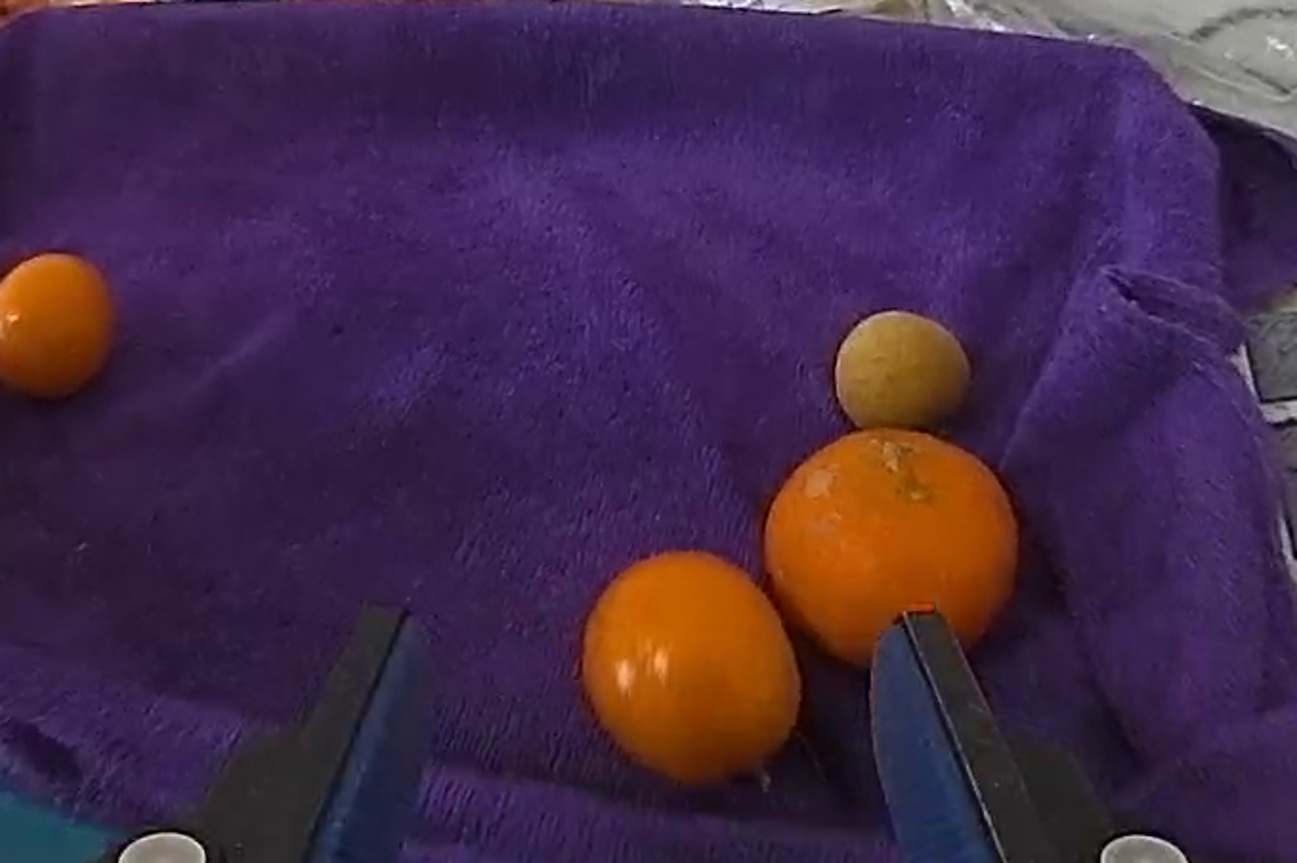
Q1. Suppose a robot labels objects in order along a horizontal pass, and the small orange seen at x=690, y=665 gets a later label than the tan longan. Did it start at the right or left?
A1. right

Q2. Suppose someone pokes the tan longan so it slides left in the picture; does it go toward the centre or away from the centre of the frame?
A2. toward the centre

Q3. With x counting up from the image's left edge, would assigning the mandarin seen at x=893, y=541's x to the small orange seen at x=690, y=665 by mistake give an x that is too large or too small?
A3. too large

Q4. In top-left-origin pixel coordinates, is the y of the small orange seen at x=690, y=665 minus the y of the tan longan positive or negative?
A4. positive

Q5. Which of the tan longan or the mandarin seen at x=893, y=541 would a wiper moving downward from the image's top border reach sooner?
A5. the tan longan

